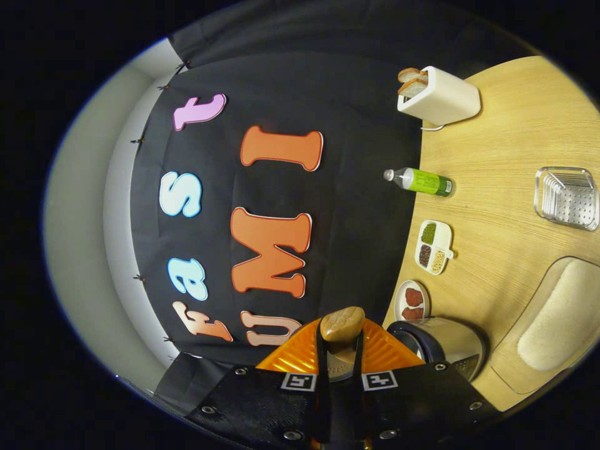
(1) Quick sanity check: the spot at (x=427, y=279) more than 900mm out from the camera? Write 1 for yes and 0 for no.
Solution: 0
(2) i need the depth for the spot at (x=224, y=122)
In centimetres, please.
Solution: 64.3cm
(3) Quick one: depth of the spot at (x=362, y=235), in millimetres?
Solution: 702mm
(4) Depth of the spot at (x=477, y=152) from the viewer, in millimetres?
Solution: 297mm
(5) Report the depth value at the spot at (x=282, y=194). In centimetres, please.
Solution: 68.8cm
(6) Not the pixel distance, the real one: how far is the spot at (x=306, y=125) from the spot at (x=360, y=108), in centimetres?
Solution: 21.7cm
